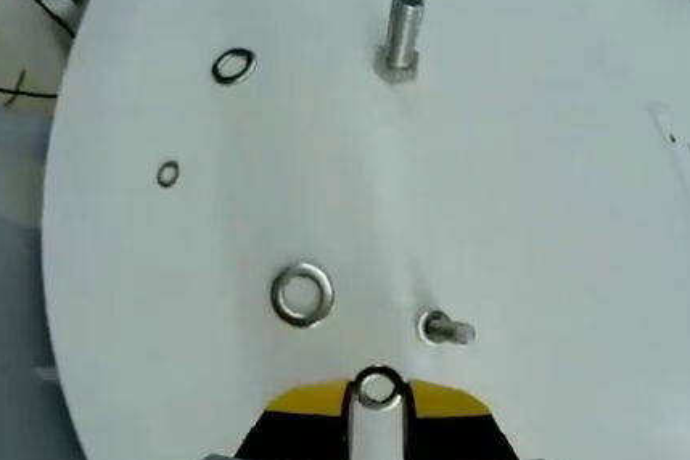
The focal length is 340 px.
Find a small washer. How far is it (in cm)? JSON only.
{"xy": [308, 271], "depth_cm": 19.0}
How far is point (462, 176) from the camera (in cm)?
20.6
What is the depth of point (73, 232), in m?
0.188
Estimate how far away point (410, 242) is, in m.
0.196
